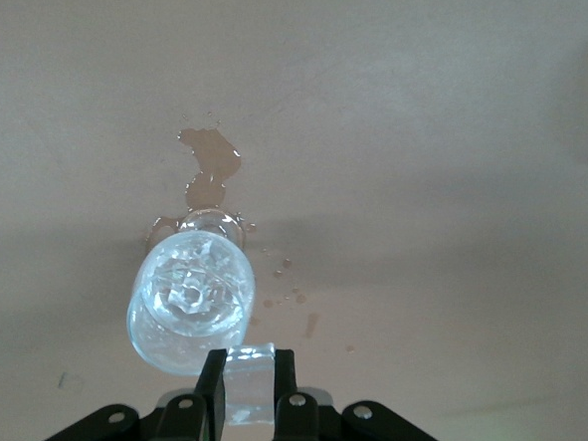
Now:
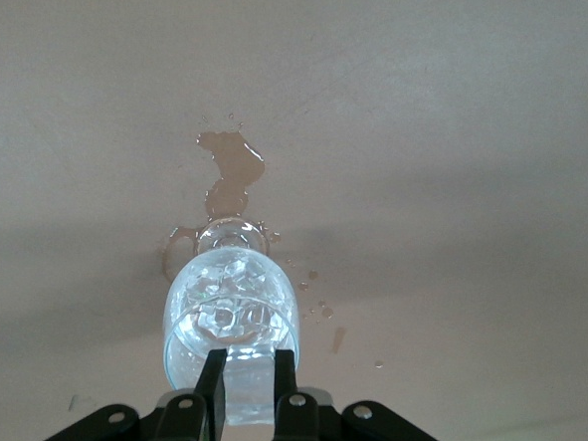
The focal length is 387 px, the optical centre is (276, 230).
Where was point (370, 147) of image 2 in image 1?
[340, 144]
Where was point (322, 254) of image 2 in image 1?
[296, 244]
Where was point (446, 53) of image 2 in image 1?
[411, 56]
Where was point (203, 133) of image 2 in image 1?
[183, 130]
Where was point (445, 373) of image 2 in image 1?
[413, 359]
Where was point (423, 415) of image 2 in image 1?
[393, 399]
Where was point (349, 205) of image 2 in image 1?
[321, 198]
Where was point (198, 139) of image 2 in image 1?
[179, 136]
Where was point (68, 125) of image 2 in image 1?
[58, 122]
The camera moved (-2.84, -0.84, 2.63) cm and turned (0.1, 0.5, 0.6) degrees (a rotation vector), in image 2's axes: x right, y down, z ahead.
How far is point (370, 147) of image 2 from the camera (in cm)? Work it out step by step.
Same point in image 1: (340, 144)
Lens distortion: small
Without the rotation = (340, 144) rotated by (-0.1, -0.5, -0.6) degrees = (336, 144)
Parallax in x = 336 - 370 = -34 px
Pixels from centre = 336 - 276 = 60 px
Depth = (focal length * move right - pixels from centre * move ahead) / parallax = (387 * (-2.84) - 60 * 2.63) / (-34) = (-1099.08 - 157.8) / (-34) = -1256.88 / (-34) = 37.0 cm
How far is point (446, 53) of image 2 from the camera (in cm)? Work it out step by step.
Same point in image 1: (411, 56)
Lens distortion: small
Without the rotation = (411, 56) rotated by (-0.1, -0.5, -0.6) degrees = (405, 56)
Parallax in x = 405 - 446 = -41 px
Pixels from centre = 405 - 276 = 129 px
Depth = (focal length * move right - pixels from centre * move ahead) / parallax = (387 * (-2.84) - 129 * 2.63) / (-41) = (-1099.08 - 339.27) / (-41) = -1438.35 / (-41) = 35.1 cm
